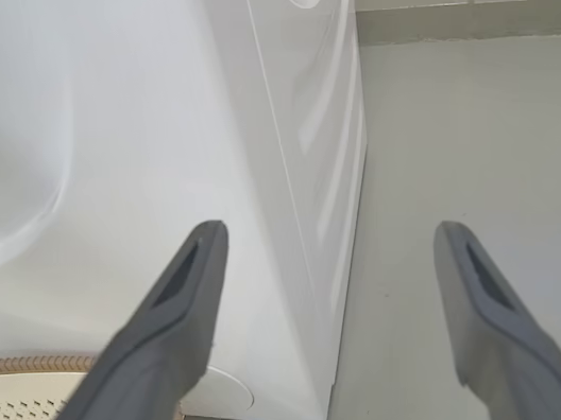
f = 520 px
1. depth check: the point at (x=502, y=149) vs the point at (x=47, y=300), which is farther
The point at (x=502, y=149).
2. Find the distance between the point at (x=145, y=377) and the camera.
7.3 cm.
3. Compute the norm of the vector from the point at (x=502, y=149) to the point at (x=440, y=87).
16.8 cm.
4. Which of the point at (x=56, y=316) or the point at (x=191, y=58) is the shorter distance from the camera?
The point at (x=191, y=58).
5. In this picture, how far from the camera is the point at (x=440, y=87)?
80.4 cm.
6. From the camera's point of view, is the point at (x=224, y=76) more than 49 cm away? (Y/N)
N.
